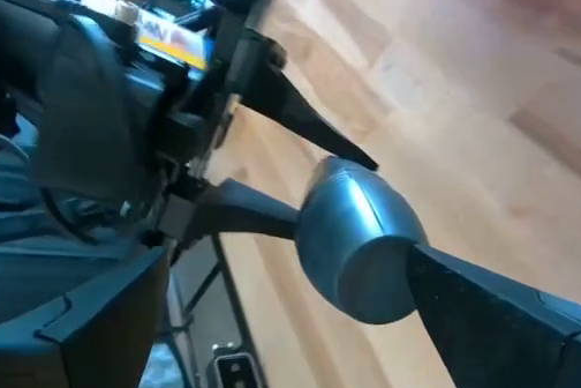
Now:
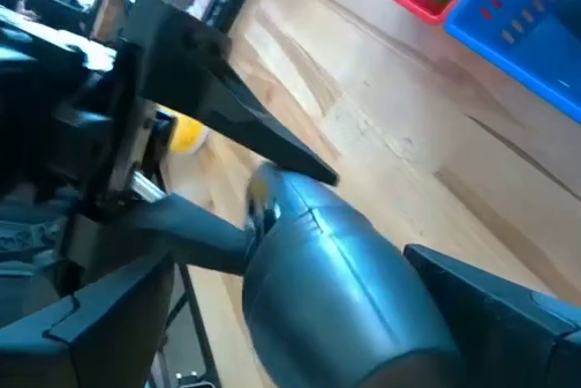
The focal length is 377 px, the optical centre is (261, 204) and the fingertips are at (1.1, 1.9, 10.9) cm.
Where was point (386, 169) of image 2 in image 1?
[447, 118]
